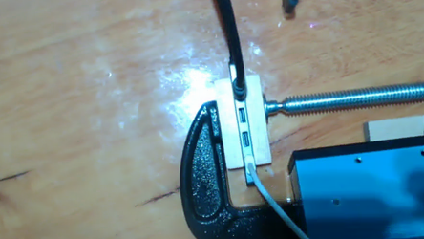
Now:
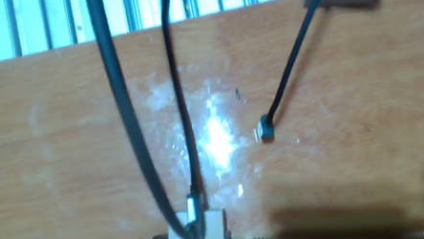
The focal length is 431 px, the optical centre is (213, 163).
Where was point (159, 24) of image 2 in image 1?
out of view
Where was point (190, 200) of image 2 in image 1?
[232, 66]
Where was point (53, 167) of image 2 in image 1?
[109, 57]
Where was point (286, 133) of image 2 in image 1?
[306, 9]
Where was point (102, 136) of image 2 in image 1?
[148, 26]
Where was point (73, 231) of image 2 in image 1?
[131, 110]
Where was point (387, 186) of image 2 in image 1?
[392, 46]
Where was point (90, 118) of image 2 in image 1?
[135, 11]
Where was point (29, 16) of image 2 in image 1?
out of view
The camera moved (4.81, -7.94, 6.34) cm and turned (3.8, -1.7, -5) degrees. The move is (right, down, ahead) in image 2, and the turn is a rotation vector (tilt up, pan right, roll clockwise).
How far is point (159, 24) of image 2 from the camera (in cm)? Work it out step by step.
Same point in image 1: out of view, so can't triangulate
Depth ≈ 33.2 cm
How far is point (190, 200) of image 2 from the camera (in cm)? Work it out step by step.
Same point in image 1: (232, 66)
Lens distortion: small
Without the rotation = (232, 66) rotated by (-3.8, 1.7, 5) degrees = (252, 98)
Disparity in y = 98 - 200 = -102 px
Pixels from centre = 98 - 163 = -65 px
Depth = (focal length × move down - pixels from centre × move ahead) / disparity = (431 × (-7.94) - (-65) × 6.34) / (-102) = (-3422.14 - (-412.1)) / (-102) = -3010.04 / (-102) = 29.5 cm
